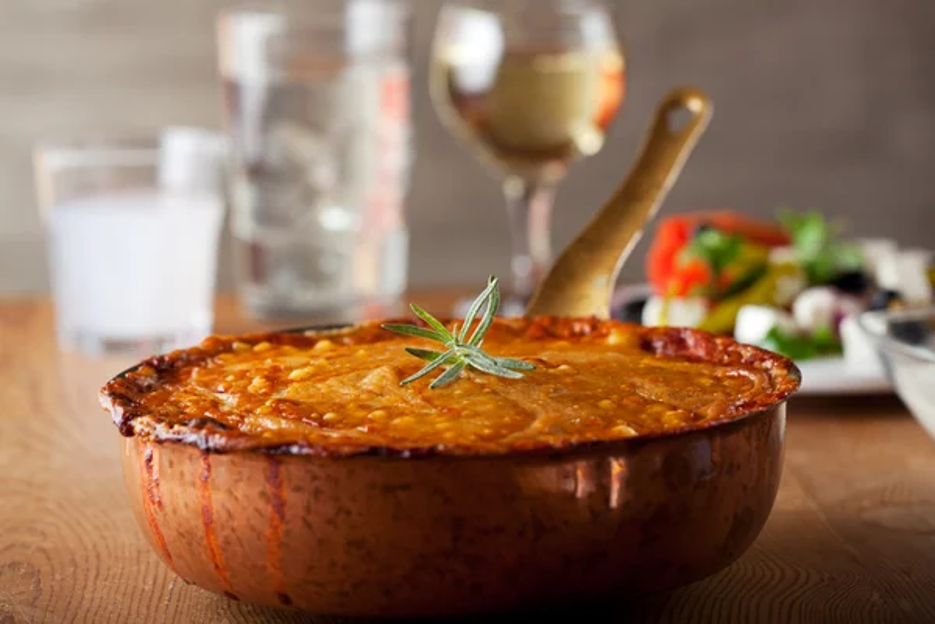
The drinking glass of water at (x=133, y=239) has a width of seven centimetres.
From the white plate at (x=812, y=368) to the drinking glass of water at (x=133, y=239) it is thirty-two centimetres.
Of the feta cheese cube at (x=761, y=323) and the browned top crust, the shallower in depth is the browned top crust.
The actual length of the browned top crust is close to eighteen centimetres.
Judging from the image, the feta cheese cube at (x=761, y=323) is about two centimetres long.
